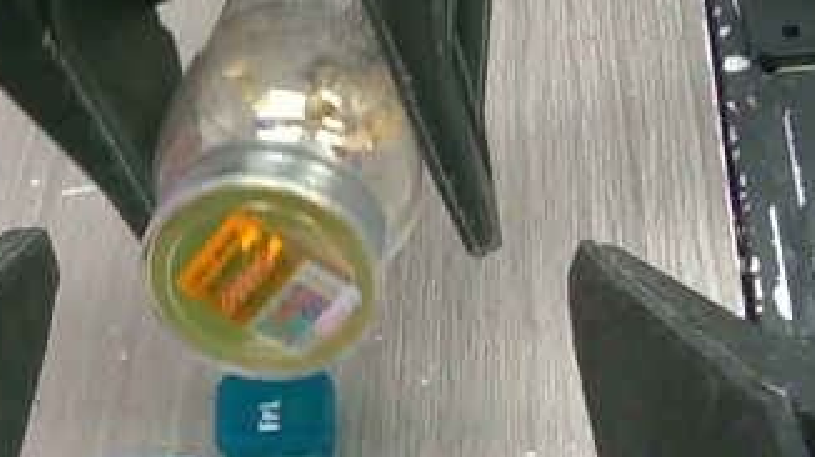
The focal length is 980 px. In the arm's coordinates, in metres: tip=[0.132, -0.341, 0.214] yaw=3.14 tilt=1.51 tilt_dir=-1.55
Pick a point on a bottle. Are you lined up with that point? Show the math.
Bottle: at (286, 158)
Spot straight below the gripper: (308, 255)
Gap right in the image ≈ -0.001 m
Gap up in the image ≈ 0.012 m
Image right, in the arm's axes = (cos(yaw), sin(yaw)) = (cos(3.14), sin(3.14)) = (-1.000, 0.002)
Image up, in the arm's axes = (-sin(yaw), cos(yaw)) = (-0.002, -1.000)
Move = gap right · image right + gap up · image up = -0.001 · (-1.000, 0.002) + 0.012 · (-0.002, -1.000) = (0.001, -0.012) m
New position = tip + move = (0.132, -0.341) + (0.001, -0.012) = (0.133, -0.353) m
Length of the move = √(0.001² + (-0.012)²) = 0.012 m
Lined up (within 0.02 m)? 0.012 < 0.02, so yes
